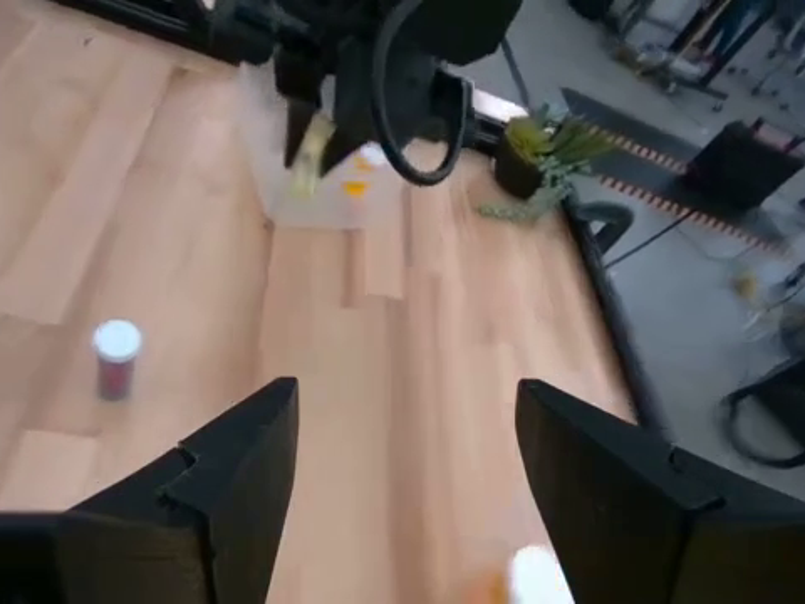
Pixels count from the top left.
narrower than 1.1 centimeters, the white cap at [119, 338]? Yes or no?
No.

